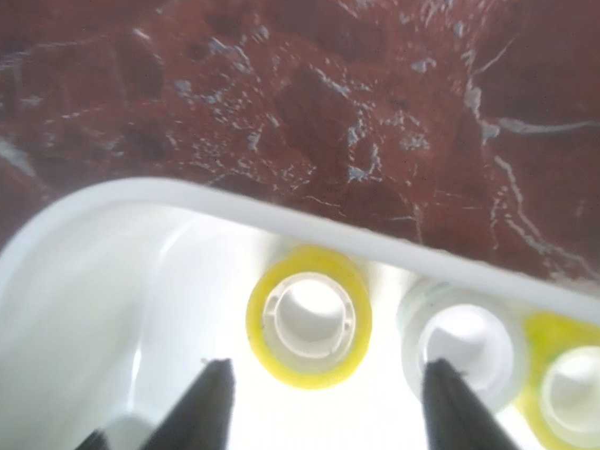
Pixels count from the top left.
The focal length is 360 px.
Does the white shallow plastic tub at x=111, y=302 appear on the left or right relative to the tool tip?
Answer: Hmm, left.
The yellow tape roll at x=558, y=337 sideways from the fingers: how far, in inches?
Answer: Should be 3.4 in right.
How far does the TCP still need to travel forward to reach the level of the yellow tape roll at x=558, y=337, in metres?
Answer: The yellow tape roll at x=558, y=337 is 0.032 m ahead.
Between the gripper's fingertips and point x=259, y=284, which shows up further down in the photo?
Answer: The gripper's fingertips are further down in the photo.
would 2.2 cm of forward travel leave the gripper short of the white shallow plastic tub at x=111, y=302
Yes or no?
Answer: Yes
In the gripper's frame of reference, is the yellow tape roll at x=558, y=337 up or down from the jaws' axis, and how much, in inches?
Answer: Go 0.8 in down.
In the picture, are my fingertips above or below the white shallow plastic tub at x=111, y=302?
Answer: The fingertips appear below the white shallow plastic tub at x=111, y=302 in the picture.
